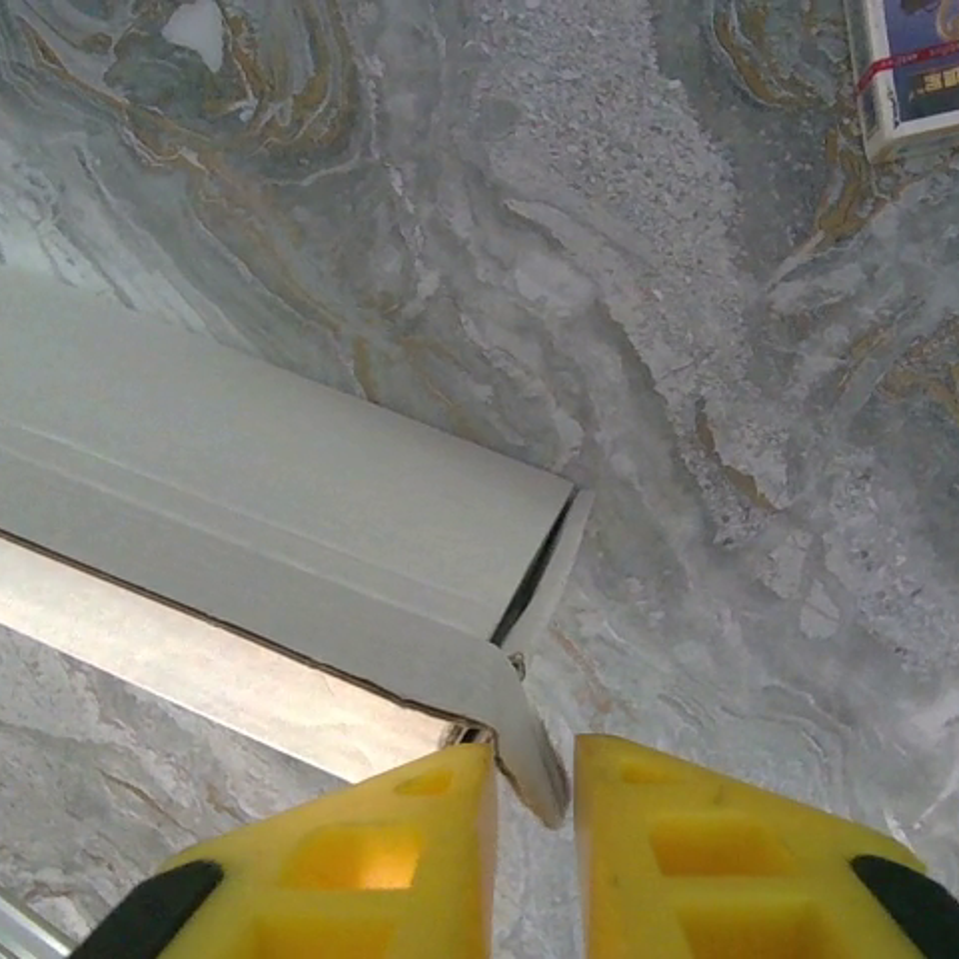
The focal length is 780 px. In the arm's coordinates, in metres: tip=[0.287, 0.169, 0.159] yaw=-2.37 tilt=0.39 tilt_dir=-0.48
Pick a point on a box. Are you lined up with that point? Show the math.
Box: at (950, 70)
Going straight down, the gripper lands at: (595, 563)
Offset right in the image ≈ 0.091 m
Offset up in the image ≈ 0.128 m
Image right, in the arm's axes = (cos(yaw), sin(yaw)) = (cos(-2.37), sin(-2.37)) = (-0.717, -0.697)
Image up, in the arm's axes = (-sin(yaw), cos(yaw)) = (0.697, -0.717)
Move = offset right × image right + offset up × image up = 0.091 × (-0.717, -0.697) + 0.128 × (0.697, -0.717) = (0.024, -0.155) m
New position = tip + move = (0.287, 0.169) + (0.024, -0.155) = (0.311, 0.014) m
Distance to move = √(0.024² + (-0.155)²) = 0.157 m
Lined up (within 0.02 m)? 0.157 ≥ 0.02, so no
